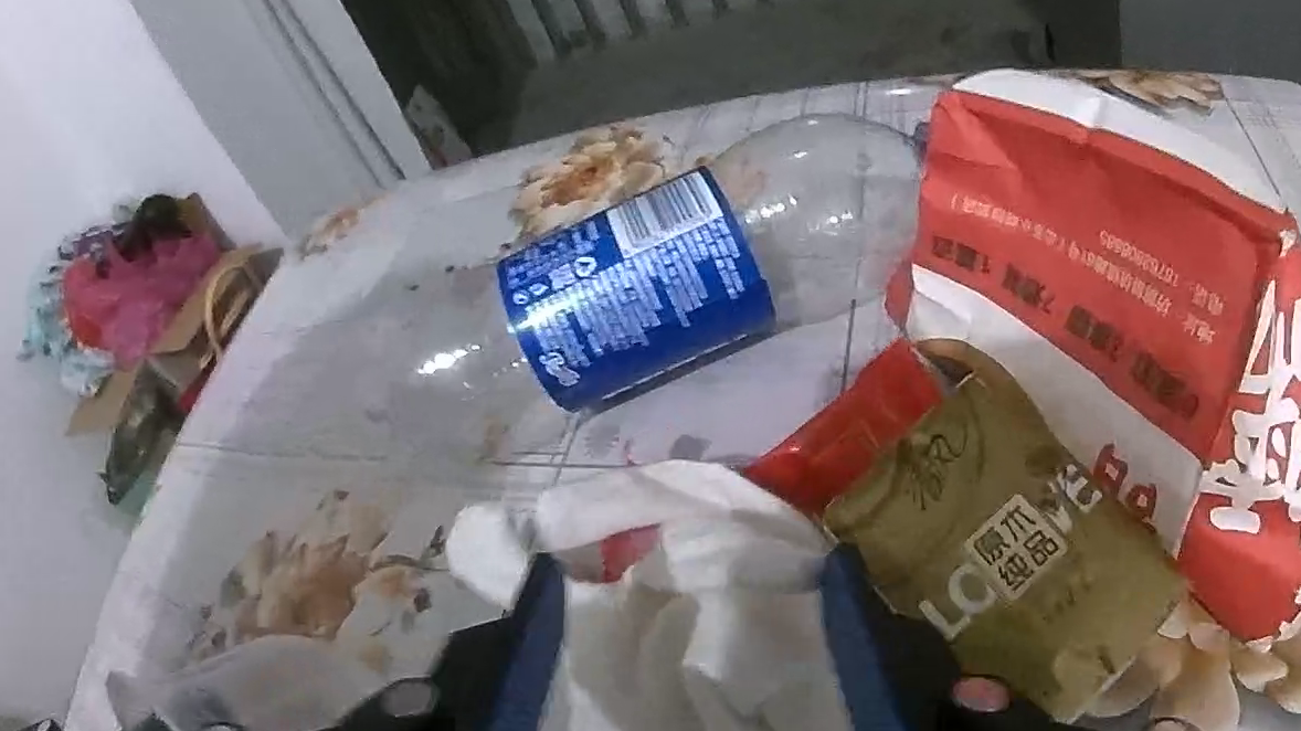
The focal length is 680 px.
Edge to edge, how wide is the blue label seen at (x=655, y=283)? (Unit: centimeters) About 7.7 centimeters, judging by the image.
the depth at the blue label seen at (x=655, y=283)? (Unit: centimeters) It's about 20.5 centimeters away.
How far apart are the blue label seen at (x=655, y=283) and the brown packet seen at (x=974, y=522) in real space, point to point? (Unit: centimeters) It comes to 11.8 centimeters.
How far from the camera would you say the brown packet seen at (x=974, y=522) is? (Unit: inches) I'd estimate 5.3 inches.
